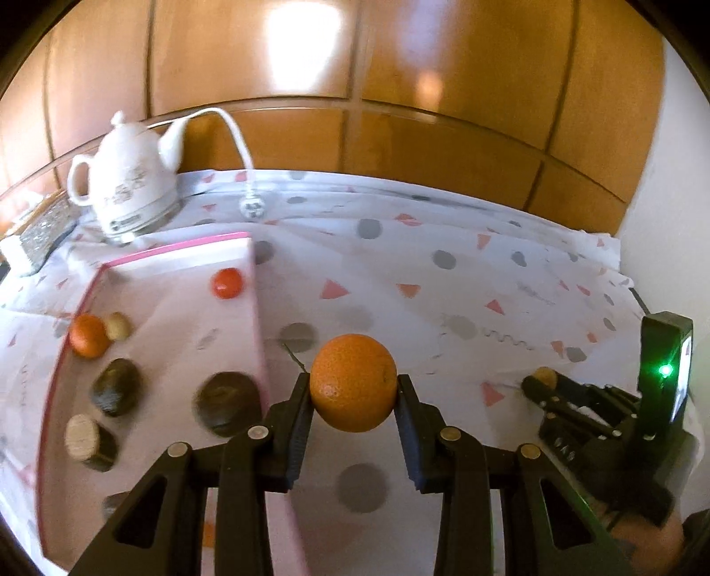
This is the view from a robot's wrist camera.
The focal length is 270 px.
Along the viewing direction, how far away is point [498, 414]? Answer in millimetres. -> In camera coordinates, point [498, 414] has a depth of 179 mm.
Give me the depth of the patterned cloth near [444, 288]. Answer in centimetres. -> From where the picture was taken, the patterned cloth near [444, 288] is about 28.1 cm away.
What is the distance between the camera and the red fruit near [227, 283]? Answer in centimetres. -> Seen from the camera, the red fruit near [227, 283] lies at a depth of 21.0 cm.
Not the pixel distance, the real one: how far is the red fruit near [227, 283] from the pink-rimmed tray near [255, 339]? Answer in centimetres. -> A straight line from the red fruit near [227, 283] to the pink-rimmed tray near [255, 339] would be 7.4 cm long.
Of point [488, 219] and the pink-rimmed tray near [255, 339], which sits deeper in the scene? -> Ranking point [488, 219] and the pink-rimmed tray near [255, 339] by depth, the farther comes out as point [488, 219].
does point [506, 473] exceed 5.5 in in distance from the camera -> no
